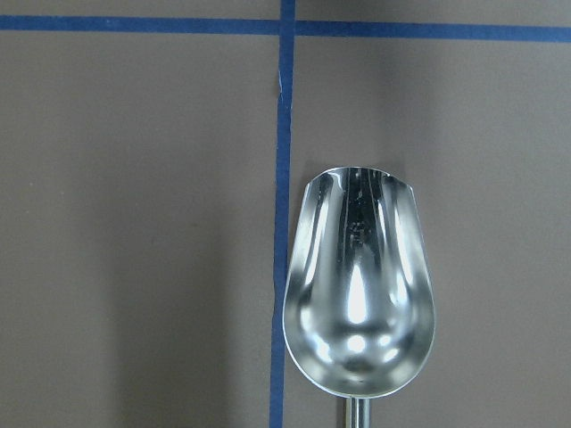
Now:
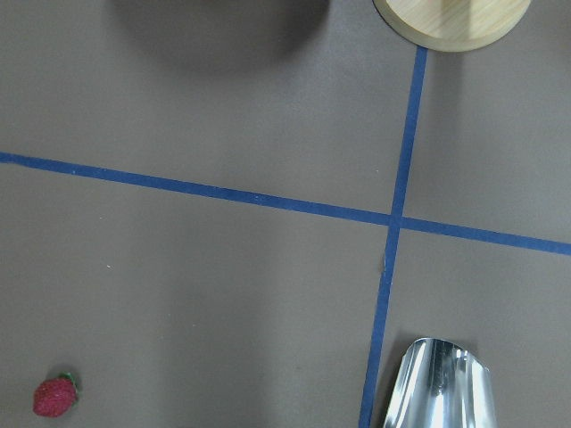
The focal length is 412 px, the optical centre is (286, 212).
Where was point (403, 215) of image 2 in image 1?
[296, 18]
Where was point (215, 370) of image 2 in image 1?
[99, 239]
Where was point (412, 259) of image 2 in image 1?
[313, 74]
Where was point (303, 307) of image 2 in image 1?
[189, 151]
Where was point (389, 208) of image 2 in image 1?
[278, 11]
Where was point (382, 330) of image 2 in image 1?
[287, 166]
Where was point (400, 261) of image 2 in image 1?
[298, 79]
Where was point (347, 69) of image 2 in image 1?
out of view
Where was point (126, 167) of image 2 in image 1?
out of view
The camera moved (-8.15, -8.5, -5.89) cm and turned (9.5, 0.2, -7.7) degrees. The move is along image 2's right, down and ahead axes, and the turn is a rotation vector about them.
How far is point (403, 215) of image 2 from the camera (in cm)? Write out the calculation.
Match in image 1: (296, 18)
Lens distortion: small
With the camera's turn undone = (296, 18) rotated by (-9.5, -0.2, 7.7) degrees = (314, 99)
Shift in y = 99 − 215 = -116 px
Pixels from centre = 99 − 212 = -113 px
Depth = (focal length × move down − pixels from centre × move ahead) / shift = (412 × (-8.5) − (-113) × (-5.89)) / (-116) = (-3502 − 665.57) / (-116) = -4167.57 / (-116) = 35.9 cm
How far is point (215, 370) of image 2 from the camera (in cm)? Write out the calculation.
Match in image 1: (99, 239)
Lens distortion: small
With the camera's turn undone = (99, 239) rotated by (-9.5, -0.2, 7.7) degrees = (87, 283)
Shift in x = 87 − 215 = -128 px
Pixels from centre = 87 − 286 = -199 px
Depth = (focal length × move right − pixels from centre × move ahead) / shift = (412 × (-8.15) − (-199) × (-5.89)) / (-128) = (-3357.8 − 1172.11) / (-128) = -4529.91 / (-128) = 35.4 cm
